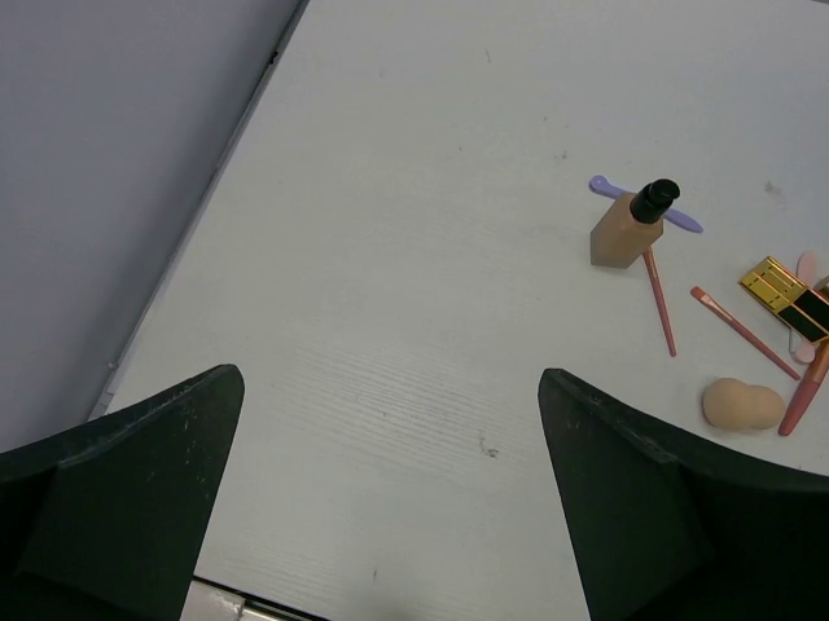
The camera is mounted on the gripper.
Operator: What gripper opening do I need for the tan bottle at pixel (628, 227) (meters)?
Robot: 0.041
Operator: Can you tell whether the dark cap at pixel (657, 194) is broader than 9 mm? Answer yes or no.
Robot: Yes.
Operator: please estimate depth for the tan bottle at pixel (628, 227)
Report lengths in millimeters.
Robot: 363
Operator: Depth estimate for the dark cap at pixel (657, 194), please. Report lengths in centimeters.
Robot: 33.5
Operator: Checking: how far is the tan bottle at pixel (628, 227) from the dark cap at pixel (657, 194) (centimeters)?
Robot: 3.3
